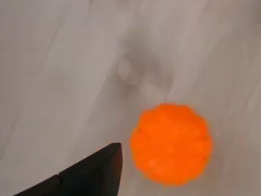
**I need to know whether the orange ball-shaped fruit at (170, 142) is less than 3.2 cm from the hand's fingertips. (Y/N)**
N

